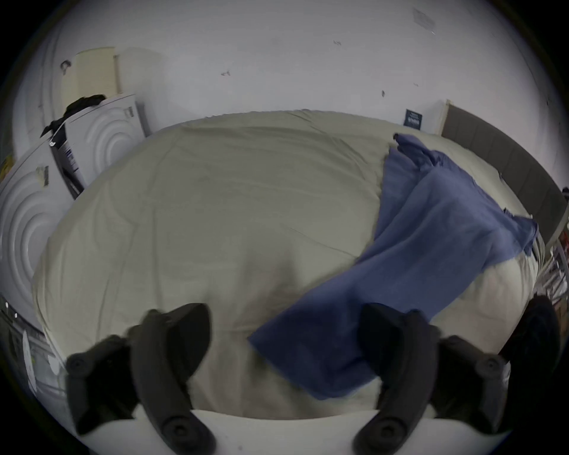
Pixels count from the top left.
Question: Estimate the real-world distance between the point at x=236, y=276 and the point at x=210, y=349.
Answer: 6.7cm

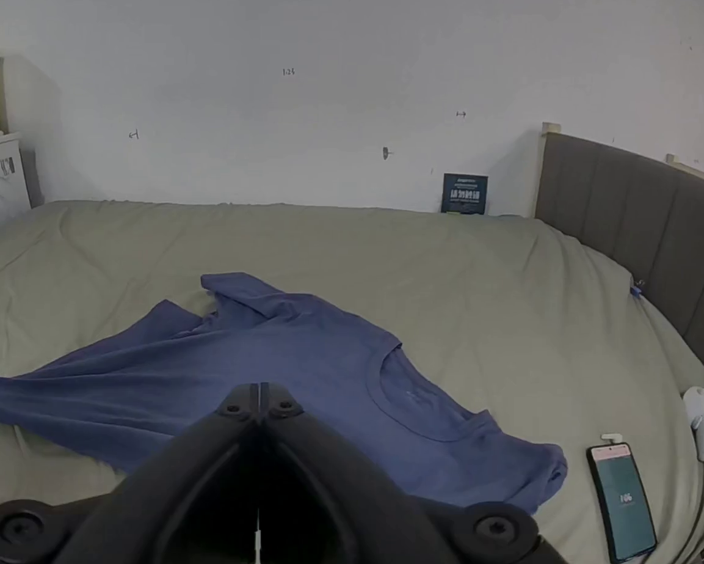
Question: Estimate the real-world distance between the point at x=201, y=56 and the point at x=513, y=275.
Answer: 121.6cm

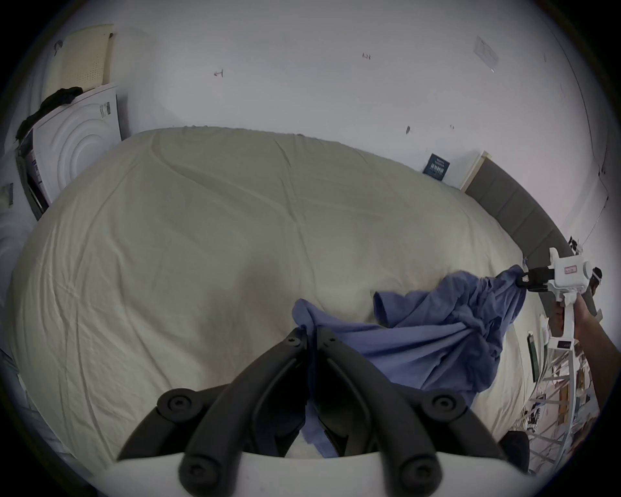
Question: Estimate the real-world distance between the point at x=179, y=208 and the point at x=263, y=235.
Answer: 16.7cm

